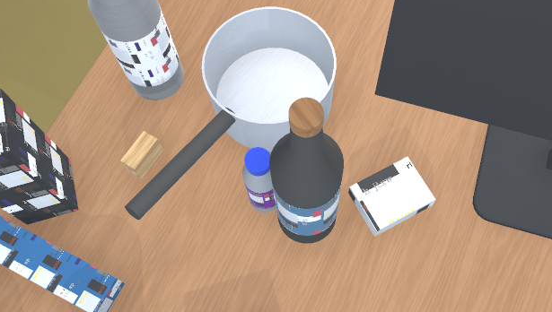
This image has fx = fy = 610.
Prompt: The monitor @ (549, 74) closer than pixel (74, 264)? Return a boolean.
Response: True

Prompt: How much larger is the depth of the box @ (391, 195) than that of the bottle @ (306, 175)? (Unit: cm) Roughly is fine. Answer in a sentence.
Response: The depth gap between the bottle @ (306, 175) and the farther box @ (391, 195) is 19 cm.

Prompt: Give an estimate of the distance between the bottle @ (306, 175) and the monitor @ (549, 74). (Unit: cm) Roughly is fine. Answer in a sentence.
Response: The monitor @ (549, 74) lies at a distance from the bottle @ (306, 175) of about 26 cm.

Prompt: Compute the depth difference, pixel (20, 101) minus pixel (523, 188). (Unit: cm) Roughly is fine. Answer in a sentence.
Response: The depth offset of pixel (20, 101) relative to pixel (523, 188) is 84 cm.

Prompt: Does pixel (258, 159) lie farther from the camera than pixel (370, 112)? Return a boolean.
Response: False

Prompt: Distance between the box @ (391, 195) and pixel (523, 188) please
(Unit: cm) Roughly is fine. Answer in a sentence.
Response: The real-world distance between the box @ (391, 195) and pixel (523, 188) is approximately 18 cm.

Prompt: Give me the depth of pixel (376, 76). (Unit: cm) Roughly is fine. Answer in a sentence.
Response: Pixel (376, 76) sits 87 cm from the camera.

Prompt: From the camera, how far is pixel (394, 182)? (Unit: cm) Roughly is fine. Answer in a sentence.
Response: Seen from the camera, pixel (394, 182) lies at a depth of 78 cm.

